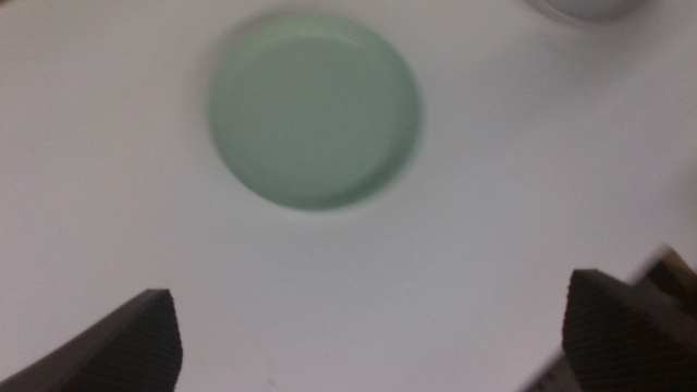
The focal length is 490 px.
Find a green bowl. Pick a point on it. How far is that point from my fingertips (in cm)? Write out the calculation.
Where the fingertips would meet: at (369, 317), depth ≈ 11.9 cm
Green bowl: at (316, 109), depth ≈ 44.7 cm
Forward = object depth - fingertip depth = 44.7 - 11.9 = 32.8 cm
Right of the fingertips ≈ -3.8 cm
Down from the fingertips ≈ -11.0 cm
Total distance = √(forward² + right² + down²) = √(32.8² + (-3.8)² + (-11.0)²) = 34.8 cm
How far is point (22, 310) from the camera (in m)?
0.372
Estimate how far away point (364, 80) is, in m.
0.460
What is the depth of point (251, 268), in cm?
40.5
